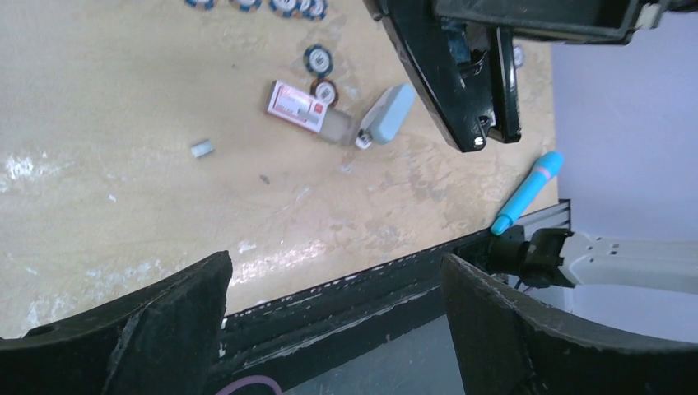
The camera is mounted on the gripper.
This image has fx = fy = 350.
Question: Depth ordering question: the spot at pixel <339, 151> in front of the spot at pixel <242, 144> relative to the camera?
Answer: nope

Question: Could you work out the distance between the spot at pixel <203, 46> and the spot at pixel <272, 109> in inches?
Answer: 3.6 inches

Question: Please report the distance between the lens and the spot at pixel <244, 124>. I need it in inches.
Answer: 15.3 inches

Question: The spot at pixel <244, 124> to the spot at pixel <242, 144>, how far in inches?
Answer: 0.9 inches

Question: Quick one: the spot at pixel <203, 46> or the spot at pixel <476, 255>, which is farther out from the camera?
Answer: the spot at pixel <476, 255>

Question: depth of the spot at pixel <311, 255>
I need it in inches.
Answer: 17.4 inches

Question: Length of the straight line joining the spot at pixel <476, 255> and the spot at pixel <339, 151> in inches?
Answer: 12.2 inches

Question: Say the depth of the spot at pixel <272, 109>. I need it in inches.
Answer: 15.4 inches

